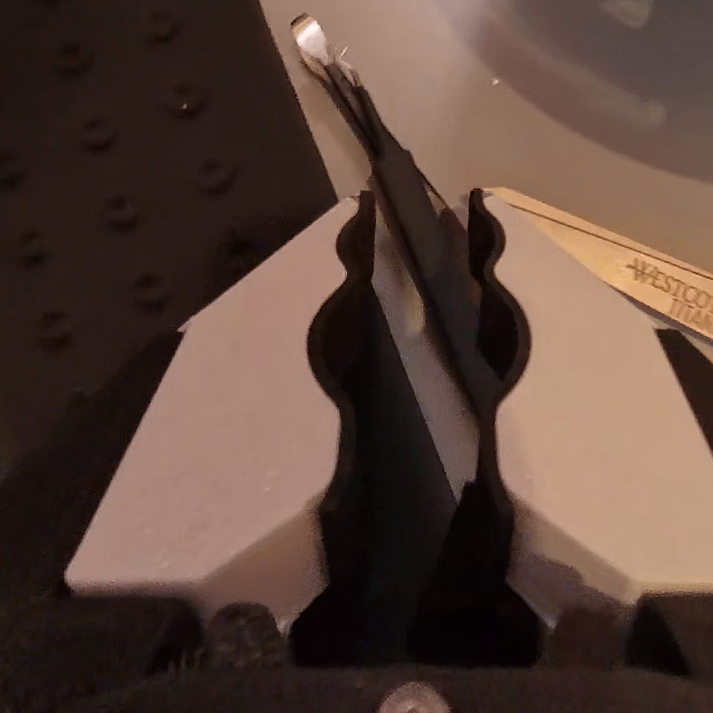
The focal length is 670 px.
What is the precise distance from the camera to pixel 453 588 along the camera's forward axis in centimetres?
16.2

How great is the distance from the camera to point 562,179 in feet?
0.559

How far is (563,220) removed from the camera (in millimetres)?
162

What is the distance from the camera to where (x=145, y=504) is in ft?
0.247

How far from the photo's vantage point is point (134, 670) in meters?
0.063

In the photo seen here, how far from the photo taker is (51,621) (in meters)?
0.067
